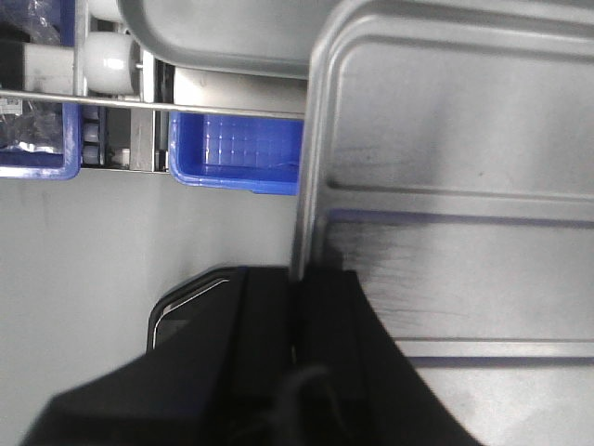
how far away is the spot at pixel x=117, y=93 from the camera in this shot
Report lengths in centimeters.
It's about 26.0 centimeters away.

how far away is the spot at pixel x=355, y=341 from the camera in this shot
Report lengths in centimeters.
It's about 8.5 centimeters away.

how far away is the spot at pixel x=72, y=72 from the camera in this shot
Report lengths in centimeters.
It's about 26.1 centimeters away.

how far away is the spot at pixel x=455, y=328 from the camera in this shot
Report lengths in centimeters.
It's about 14.4 centimeters away.

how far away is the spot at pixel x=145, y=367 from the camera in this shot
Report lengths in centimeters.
It's about 7.2 centimeters away.

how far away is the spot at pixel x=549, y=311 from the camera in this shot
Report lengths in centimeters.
It's about 14.7 centimeters away.

